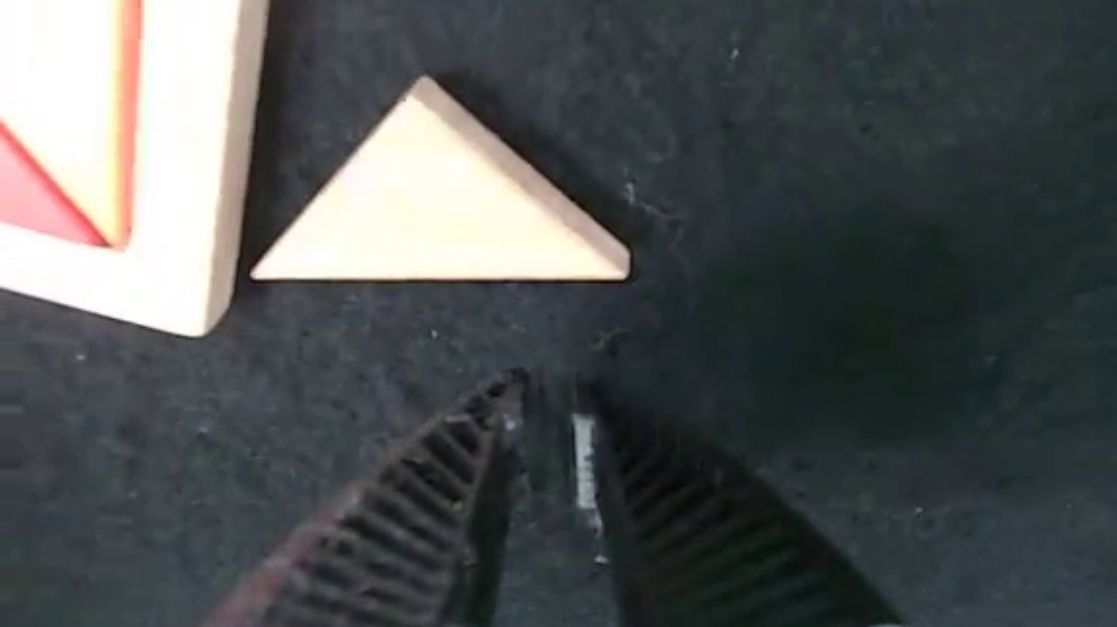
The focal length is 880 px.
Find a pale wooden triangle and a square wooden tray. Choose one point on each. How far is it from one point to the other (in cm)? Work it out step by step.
Pale wooden triangle: at (442, 200), depth ≈ 10.9 cm
Square wooden tray: at (207, 57), depth ≈ 10.5 cm
Difference across the image ≈ 3.2 cm
Depth difference = 10.9 − 10.5 = 0.4 cm
Total distance = √(difference across the image² + depth difference²) = √(3.2² + 0.4²) = 3.2 cm
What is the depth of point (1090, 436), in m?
0.137
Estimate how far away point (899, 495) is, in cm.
14.1
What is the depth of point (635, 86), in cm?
11.1
